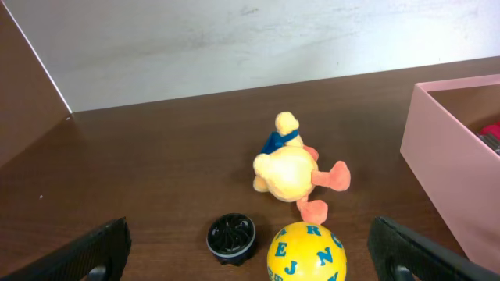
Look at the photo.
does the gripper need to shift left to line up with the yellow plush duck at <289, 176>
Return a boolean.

false

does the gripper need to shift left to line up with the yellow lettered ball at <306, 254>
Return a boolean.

false

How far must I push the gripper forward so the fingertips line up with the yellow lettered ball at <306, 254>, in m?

0.074

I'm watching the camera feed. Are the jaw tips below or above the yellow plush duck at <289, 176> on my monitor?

below

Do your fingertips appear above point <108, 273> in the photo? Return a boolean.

true

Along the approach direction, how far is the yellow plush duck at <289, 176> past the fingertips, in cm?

16.8

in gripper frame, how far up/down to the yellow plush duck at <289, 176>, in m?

down: 0.088

